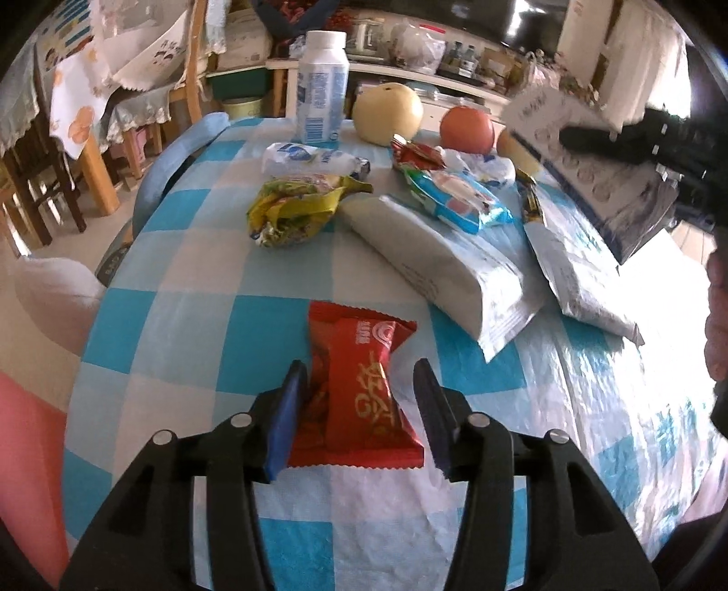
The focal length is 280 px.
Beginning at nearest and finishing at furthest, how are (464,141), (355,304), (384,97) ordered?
1. (355,304)
2. (384,97)
3. (464,141)

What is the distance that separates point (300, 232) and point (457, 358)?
0.383ft

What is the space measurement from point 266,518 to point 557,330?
20.8 cm

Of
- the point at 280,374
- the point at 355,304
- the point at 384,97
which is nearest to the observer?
the point at 280,374

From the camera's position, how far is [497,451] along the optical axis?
0.197 ft

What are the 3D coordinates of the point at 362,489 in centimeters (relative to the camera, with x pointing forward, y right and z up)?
(9.8, 0.1, -8.2)

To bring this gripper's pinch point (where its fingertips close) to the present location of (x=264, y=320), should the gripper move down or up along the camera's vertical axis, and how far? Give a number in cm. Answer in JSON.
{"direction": "up", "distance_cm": 2.2}

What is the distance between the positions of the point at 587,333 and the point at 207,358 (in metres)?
0.259

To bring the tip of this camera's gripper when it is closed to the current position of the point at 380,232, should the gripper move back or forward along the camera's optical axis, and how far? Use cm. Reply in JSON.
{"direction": "forward", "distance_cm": 3.3}

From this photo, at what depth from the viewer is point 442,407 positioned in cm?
8.4

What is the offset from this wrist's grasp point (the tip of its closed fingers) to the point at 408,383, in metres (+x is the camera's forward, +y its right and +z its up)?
(0.000, 0.024, -0.008)

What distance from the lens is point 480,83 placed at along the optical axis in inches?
39.58

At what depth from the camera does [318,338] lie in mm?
129

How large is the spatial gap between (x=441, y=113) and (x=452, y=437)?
1.400 m

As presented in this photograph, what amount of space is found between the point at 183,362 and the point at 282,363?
0.054m

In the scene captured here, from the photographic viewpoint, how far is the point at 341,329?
0.124 metres

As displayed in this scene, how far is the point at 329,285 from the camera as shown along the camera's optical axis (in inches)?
6.30

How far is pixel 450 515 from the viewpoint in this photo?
0.092 metres

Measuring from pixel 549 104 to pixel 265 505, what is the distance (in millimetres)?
272

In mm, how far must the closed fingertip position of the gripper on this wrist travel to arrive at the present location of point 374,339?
22

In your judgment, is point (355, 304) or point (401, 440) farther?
point (355, 304)

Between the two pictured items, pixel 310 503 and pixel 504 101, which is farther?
pixel 504 101

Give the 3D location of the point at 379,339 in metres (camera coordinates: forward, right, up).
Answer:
(0.118, 0.008, -0.018)

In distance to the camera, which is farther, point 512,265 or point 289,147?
point 289,147

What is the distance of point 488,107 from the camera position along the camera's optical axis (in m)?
1.069

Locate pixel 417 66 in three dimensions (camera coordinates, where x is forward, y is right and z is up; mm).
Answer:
(898, 257, 1019)

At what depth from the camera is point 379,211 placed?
0.163 metres
